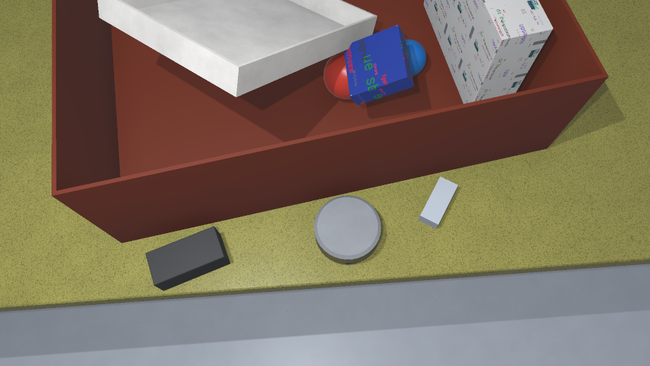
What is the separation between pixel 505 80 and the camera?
63.9 cm

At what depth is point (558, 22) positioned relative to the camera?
58.3 centimetres

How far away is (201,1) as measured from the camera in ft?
2.148

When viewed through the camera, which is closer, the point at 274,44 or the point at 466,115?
the point at 466,115

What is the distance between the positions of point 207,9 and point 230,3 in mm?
43

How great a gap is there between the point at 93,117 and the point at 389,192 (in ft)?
1.328

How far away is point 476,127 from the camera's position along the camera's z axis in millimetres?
564

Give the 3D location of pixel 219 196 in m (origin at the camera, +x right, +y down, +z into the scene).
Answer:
(-0.127, 0.016, 0.577)

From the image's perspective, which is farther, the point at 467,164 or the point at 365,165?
the point at 467,164

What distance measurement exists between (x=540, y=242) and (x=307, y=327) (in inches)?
27.61

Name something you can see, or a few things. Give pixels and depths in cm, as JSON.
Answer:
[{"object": "box", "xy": [378, 65], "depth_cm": 60.5}, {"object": "block", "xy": [437, 202], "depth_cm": 63.2}, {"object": "can", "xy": [347, 229], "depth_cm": 60.3}]

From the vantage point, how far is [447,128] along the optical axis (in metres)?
0.548

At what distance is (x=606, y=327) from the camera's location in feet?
3.814

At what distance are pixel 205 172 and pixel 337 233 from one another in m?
0.184

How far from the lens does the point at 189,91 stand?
731 millimetres

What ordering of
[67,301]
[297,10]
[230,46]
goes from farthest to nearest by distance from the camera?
[297,10]
[67,301]
[230,46]

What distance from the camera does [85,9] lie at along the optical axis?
27.03 inches

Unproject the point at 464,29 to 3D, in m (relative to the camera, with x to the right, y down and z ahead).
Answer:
(0.188, -0.206, 0.646)
